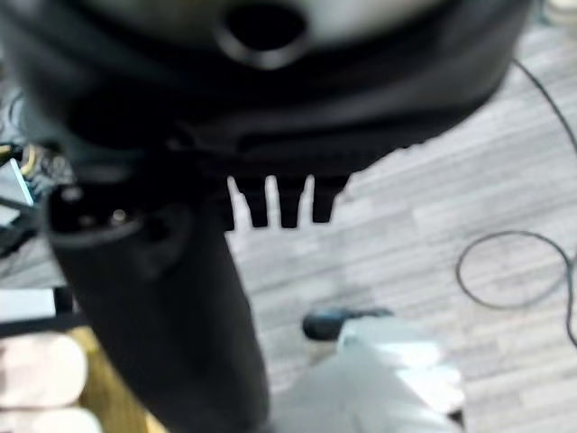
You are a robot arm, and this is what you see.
**Is the camera more than 13 centimeters away from point (212, 346)? (Y/N)**
N

**farther from camera: point (536, 142) or point (116, 248)?**
point (536, 142)

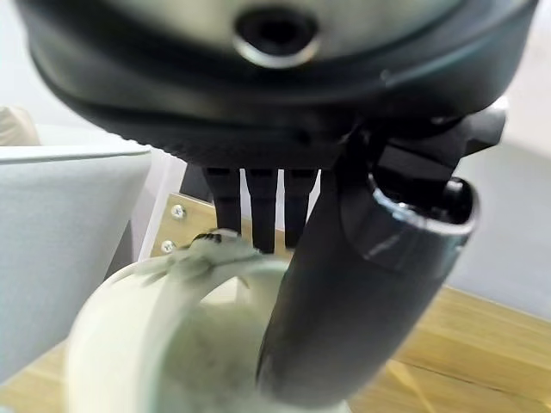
**Is the camera more than 30 centimeters away from point (94, 330)? (Y/N)**
N

**farther from camera: point (123, 271) or point (316, 275)?**
point (123, 271)

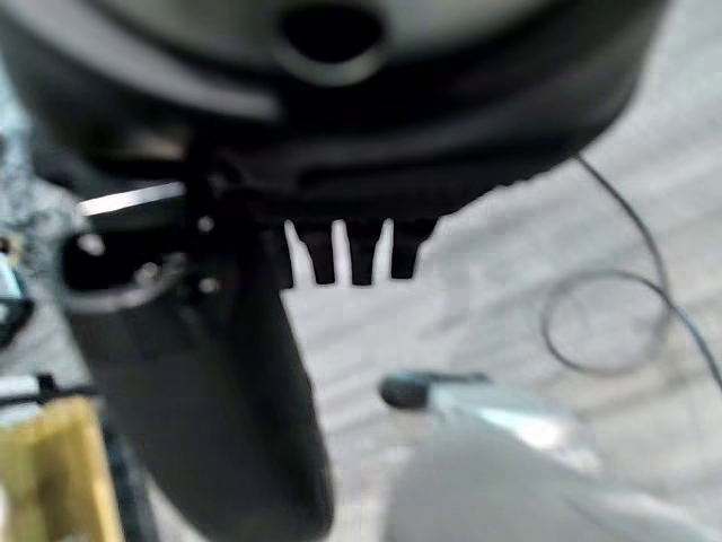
**Is the camera more than 7.8 centimeters away from point (114, 79)? (Y/N)**
N

